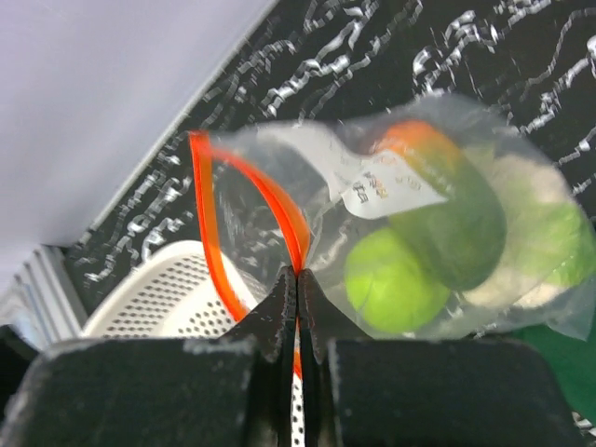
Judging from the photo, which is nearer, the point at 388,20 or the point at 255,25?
the point at 388,20

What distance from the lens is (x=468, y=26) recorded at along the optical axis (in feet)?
1.18

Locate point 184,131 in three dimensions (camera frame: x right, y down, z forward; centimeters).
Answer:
(-15.9, -13.0, 49.6)

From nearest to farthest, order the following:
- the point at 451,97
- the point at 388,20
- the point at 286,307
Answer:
the point at 286,307 → the point at 451,97 → the point at 388,20

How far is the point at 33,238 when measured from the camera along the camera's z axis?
1.874ft

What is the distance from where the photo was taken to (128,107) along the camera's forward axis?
511mm

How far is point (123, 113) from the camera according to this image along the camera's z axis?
1.676 feet

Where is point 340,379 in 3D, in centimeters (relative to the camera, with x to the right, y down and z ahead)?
(0.3, 1.4, 3.3)

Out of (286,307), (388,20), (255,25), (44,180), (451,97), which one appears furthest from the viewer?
(44,180)

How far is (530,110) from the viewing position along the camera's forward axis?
1.070 feet

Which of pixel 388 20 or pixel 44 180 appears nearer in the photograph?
pixel 388 20

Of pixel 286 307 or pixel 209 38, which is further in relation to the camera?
pixel 209 38

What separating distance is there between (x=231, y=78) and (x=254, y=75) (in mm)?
36

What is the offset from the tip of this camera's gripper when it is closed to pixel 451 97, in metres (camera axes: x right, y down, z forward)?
(0.149, -0.148, 0.208)

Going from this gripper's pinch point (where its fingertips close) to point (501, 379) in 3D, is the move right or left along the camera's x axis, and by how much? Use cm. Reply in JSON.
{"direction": "right", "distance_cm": 1.9}

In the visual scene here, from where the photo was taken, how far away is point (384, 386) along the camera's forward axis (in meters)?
0.03

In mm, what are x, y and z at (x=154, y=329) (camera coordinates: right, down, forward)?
(-180, 124, 442)

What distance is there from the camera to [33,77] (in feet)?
1.36

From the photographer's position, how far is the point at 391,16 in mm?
397

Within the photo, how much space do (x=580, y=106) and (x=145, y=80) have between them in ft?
1.65

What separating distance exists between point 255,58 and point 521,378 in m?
0.50

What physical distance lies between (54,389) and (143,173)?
20.96 inches

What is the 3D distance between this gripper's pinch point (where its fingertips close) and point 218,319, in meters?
0.30

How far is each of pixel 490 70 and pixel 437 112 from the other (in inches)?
2.39

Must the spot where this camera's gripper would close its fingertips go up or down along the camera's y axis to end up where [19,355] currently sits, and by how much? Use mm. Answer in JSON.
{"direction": "down", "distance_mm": 72}

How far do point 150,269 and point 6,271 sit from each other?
15.37 inches

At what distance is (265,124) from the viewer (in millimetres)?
441
